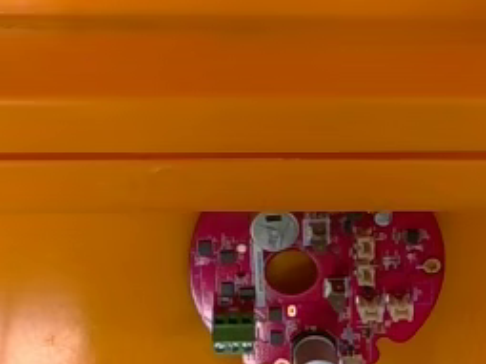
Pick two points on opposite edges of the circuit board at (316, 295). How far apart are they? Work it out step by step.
Real span ≈ 8.9 cm
Edges: (193, 295), (437, 295)
Span in pixels = 437 - 193 = 244 px
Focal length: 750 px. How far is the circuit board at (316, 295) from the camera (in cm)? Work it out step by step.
Distance = focal length × real span / span in pixels = 750 × 8.9 / 244 = 27.4 cm
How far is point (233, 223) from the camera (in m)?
0.267
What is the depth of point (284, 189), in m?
0.197
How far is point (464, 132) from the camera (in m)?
0.195
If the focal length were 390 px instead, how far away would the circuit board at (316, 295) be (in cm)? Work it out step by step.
Distance = focal length × real span / span in pixels = 390 × 8.9 / 244 = 14.2 cm
